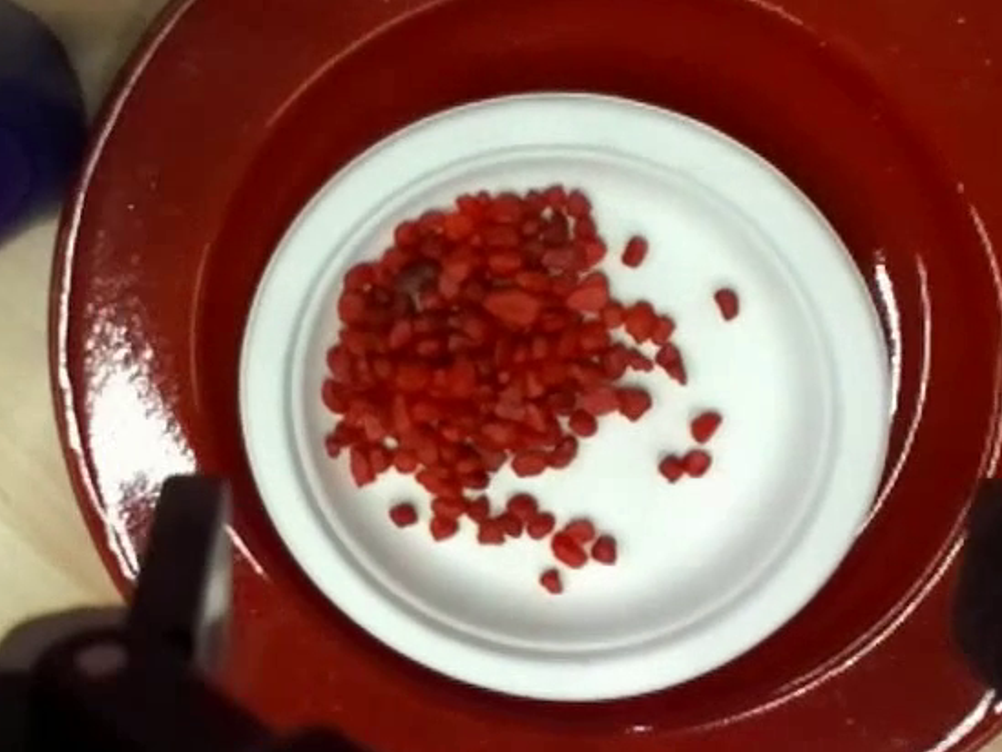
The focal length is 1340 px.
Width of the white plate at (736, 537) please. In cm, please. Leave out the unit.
15.2

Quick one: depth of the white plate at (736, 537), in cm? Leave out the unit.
33.0

